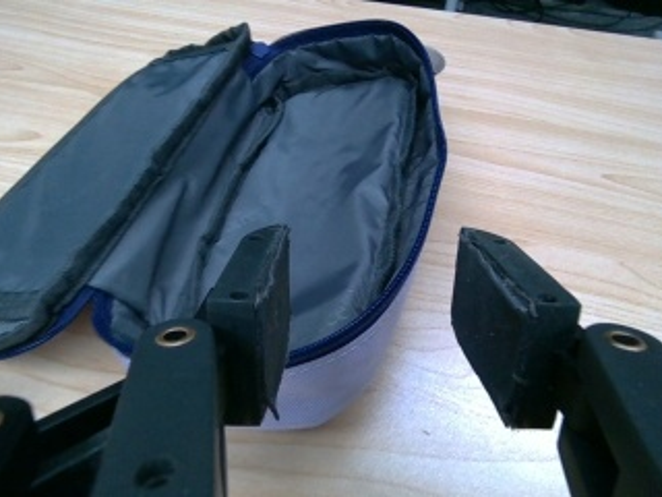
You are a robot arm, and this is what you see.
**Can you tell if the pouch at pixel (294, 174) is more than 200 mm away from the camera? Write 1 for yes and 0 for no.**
1

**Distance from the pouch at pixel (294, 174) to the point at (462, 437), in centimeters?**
15.1 cm.

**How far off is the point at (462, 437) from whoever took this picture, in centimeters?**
16.7 cm.

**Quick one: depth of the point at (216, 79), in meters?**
0.247 m.

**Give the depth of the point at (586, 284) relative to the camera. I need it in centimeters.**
20.7 cm.

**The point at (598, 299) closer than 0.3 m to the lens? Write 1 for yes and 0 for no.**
1

